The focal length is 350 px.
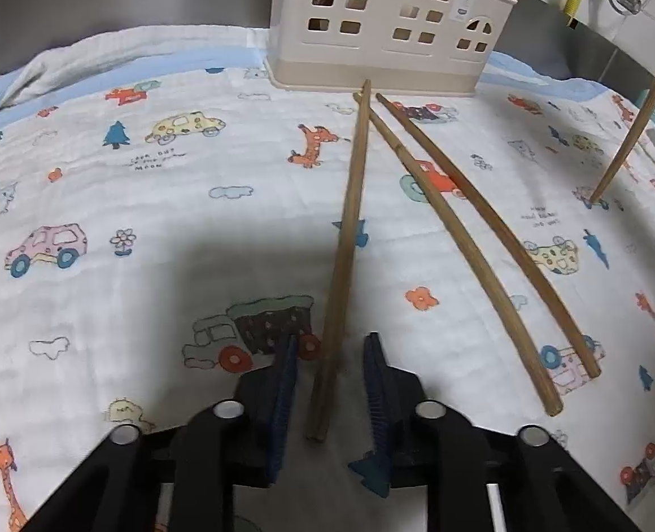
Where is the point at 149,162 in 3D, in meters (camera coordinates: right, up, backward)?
(-0.099, 0.057, -0.170)

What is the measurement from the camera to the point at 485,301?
0.504 ft

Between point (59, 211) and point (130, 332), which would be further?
point (59, 211)

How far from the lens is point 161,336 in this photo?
12.2cm

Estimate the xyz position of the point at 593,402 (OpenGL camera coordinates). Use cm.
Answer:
(13.6, -7.2, -13.0)

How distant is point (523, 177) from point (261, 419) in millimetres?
232

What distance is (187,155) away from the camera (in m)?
0.18

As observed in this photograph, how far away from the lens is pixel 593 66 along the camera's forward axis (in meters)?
0.41

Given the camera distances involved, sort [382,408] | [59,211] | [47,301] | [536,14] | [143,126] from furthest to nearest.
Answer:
[536,14] → [143,126] → [59,211] → [47,301] → [382,408]

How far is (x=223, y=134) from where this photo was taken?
18.9 centimetres

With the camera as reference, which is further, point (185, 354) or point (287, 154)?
point (287, 154)

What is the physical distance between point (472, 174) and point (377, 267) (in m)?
0.10

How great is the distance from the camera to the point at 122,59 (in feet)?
0.71

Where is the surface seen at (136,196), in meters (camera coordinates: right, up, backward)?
(-0.097, 0.035, -0.156)

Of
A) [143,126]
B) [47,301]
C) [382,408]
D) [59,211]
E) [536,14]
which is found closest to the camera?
[382,408]

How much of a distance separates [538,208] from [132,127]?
0.27 m

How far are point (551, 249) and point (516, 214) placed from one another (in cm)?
3.2

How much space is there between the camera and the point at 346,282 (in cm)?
14.8

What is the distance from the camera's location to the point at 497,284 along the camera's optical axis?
0.16m

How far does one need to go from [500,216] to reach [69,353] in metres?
0.23

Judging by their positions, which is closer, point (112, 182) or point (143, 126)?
point (112, 182)

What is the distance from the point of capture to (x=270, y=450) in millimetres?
71

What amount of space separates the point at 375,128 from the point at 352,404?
17.2 centimetres
